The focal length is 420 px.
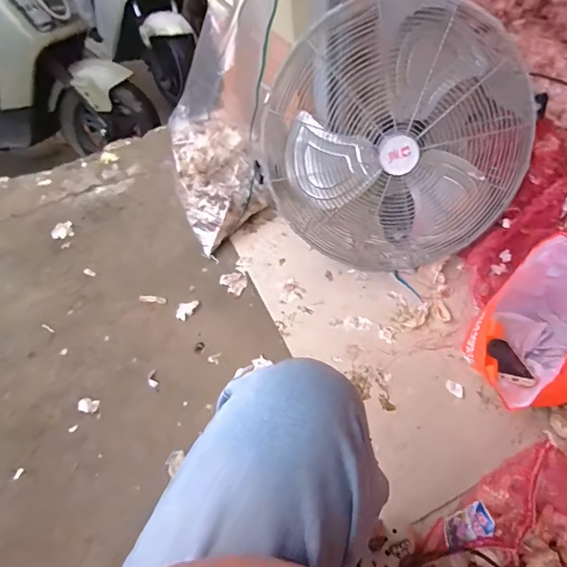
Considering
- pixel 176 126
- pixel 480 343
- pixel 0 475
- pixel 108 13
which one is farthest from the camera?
pixel 108 13

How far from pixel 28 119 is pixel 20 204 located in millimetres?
541

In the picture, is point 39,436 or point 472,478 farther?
point 39,436

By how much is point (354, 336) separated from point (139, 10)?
177.3 centimetres

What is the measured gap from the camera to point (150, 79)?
6.645 ft

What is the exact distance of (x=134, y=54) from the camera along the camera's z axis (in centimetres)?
196.7

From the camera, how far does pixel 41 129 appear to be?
1692 mm

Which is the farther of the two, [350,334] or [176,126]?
[176,126]

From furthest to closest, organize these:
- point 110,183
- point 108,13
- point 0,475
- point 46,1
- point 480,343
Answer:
1. point 108,13
2. point 46,1
3. point 110,183
4. point 0,475
5. point 480,343

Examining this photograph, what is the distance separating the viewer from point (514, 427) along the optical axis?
0.732 meters

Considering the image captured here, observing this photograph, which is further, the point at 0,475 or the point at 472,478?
the point at 0,475

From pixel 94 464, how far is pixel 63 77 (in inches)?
57.18

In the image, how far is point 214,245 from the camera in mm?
1090

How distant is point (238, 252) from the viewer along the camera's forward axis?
1088mm

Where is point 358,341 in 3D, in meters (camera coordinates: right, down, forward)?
(0.164, 0.126, 0.891)

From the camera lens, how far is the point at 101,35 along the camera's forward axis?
1963 mm

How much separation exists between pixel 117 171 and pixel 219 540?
125.5 centimetres

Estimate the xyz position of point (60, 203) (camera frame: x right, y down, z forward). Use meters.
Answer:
(-0.644, -0.232, 1.267)

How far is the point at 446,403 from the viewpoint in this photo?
2.573 feet

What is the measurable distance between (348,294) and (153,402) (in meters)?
0.481

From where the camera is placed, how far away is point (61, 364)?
95.3cm

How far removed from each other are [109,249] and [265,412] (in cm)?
95.6

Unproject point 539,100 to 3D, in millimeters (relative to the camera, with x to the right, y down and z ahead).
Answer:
(517, -368, 822)
